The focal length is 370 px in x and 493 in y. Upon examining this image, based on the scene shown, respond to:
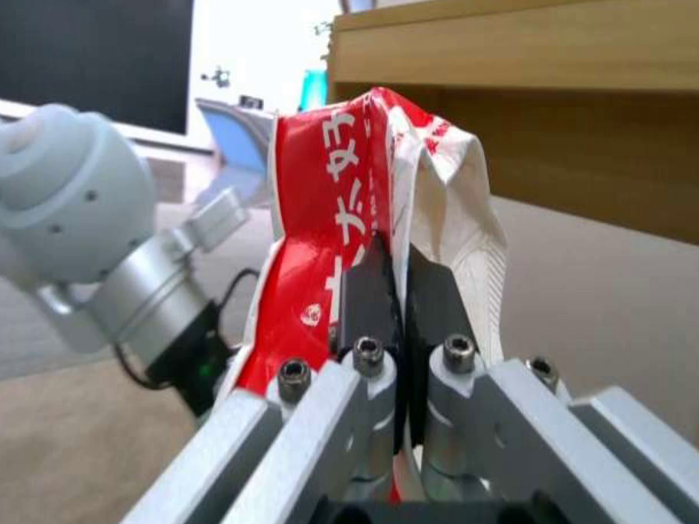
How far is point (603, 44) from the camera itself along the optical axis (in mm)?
397

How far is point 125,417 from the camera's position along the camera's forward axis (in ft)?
2.97

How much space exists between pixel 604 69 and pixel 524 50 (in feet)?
0.33

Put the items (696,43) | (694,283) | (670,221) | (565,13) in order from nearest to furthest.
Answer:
1. (696,43)
2. (565,13)
3. (670,221)
4. (694,283)

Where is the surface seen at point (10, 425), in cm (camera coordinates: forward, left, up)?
(84.0, 75.6, -27.3)

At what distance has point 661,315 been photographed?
3.077ft

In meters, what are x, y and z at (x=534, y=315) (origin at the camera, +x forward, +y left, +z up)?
(1.196, -0.602, -0.130)

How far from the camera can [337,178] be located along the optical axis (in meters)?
0.16

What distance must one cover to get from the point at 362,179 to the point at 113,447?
3.012 feet

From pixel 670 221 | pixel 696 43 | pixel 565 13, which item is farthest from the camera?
pixel 670 221

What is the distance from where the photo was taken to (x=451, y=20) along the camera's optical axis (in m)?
0.55

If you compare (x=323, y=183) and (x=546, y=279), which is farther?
(x=546, y=279)

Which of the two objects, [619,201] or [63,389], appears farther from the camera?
[63,389]

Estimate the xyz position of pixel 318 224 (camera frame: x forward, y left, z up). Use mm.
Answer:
(165, 14, 12)

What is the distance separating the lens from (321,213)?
0.537 feet

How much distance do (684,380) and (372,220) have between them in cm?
114.7

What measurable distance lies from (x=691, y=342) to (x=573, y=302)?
273 millimetres

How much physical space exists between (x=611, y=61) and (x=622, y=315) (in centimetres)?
82.1

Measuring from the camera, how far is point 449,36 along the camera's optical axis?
1.826ft

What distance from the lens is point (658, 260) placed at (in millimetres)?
936

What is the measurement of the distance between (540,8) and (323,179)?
433 mm

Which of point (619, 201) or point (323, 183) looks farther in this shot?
point (619, 201)

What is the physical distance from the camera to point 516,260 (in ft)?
4.00
